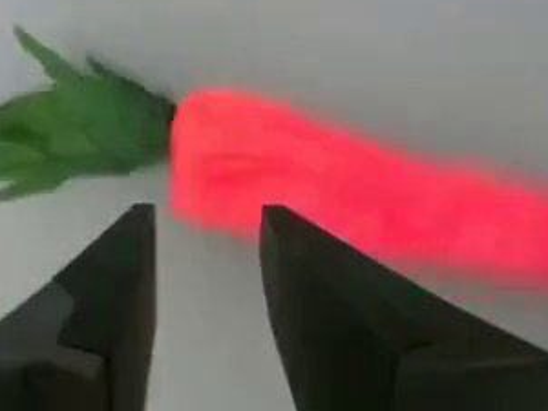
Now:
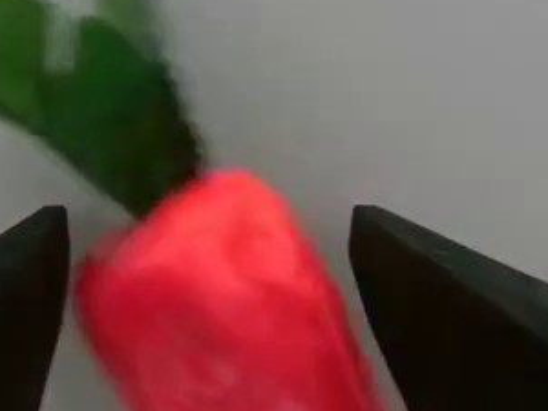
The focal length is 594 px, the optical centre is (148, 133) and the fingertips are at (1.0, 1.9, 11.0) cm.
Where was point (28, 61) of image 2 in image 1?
[68, 121]
